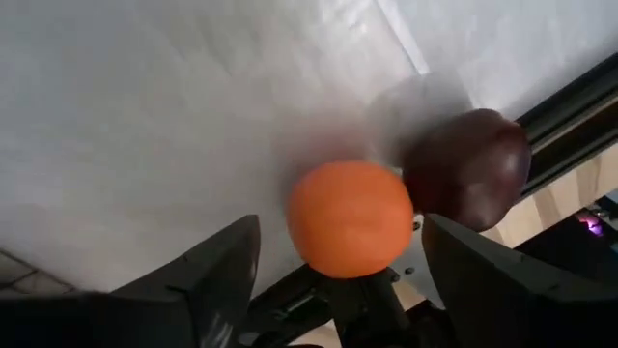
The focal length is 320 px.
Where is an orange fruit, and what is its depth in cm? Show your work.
Position in the image: (351, 216)
Opposite edges: (288, 219), (412, 219)
Size in the image = 412 - 288 = 124 px
Real size: about 6.8 cm
Depth = focal length * real size / size in the image = 320 * 6.8 / 124 = 17.5 cm
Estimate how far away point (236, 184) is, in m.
0.195
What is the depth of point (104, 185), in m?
0.175
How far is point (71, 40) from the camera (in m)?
0.133
